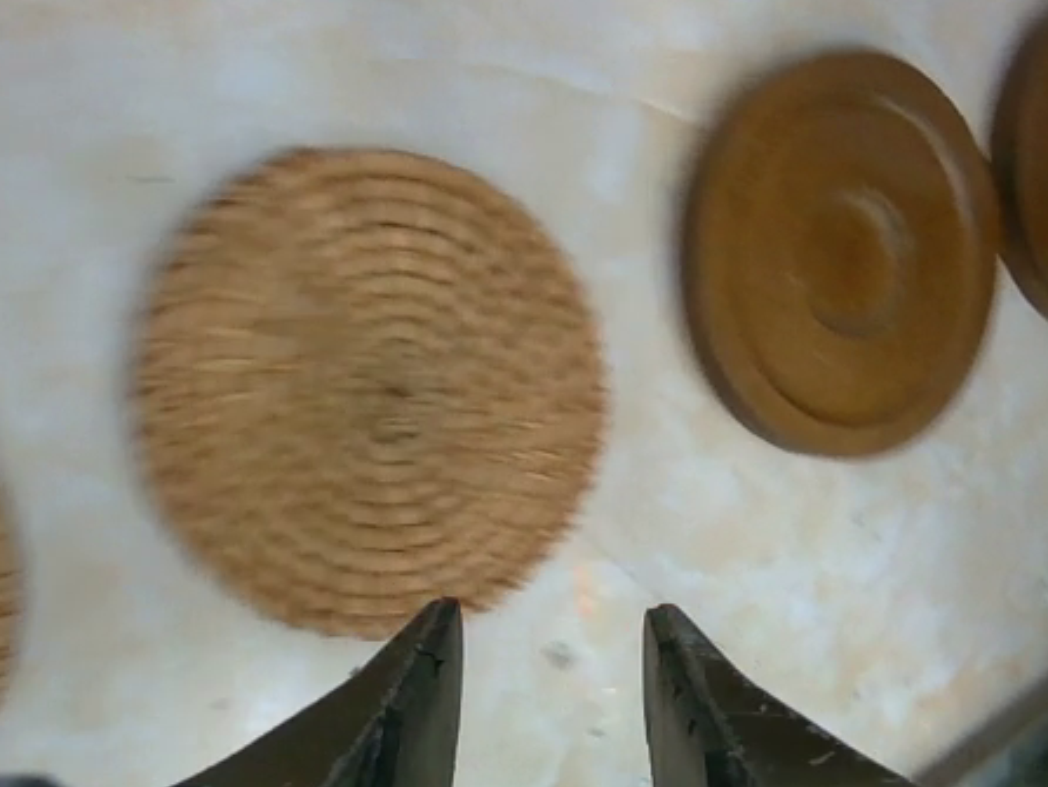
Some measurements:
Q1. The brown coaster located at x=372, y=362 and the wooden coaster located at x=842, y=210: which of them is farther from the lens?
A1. the wooden coaster

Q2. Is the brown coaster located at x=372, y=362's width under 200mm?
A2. yes

